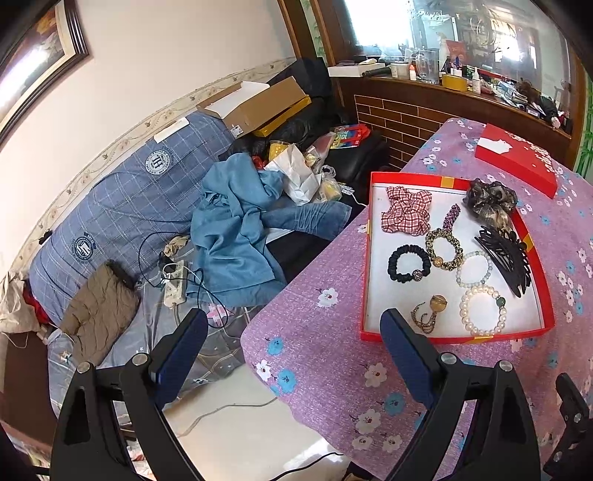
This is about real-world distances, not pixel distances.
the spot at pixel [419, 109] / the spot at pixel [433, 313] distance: 0.924 meters.
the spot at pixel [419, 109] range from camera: 0.733 meters.
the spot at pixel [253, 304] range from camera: 0.763 meters.
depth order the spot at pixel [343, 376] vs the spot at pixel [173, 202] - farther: The spot at pixel [173, 202].
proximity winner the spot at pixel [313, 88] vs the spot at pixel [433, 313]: The spot at pixel [433, 313].
